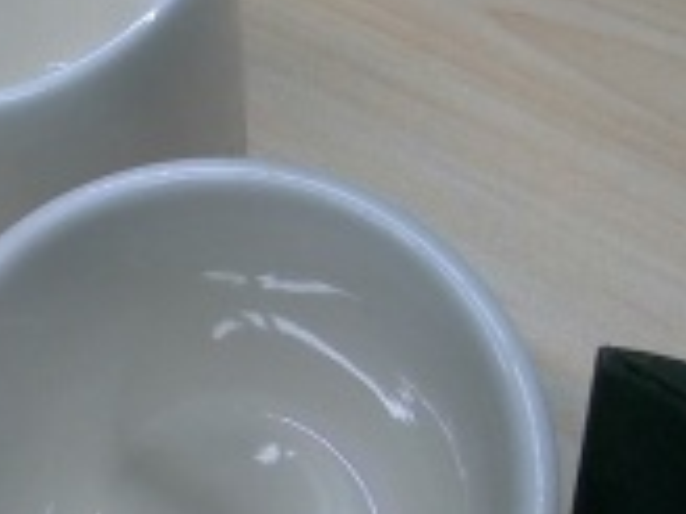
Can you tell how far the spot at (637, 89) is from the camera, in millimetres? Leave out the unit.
187
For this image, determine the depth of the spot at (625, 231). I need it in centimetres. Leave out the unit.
17.4
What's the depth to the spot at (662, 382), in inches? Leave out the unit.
3.5
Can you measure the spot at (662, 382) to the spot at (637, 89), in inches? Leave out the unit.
4.3
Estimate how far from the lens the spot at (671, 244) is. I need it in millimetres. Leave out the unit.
173
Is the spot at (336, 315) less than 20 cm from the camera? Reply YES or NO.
YES
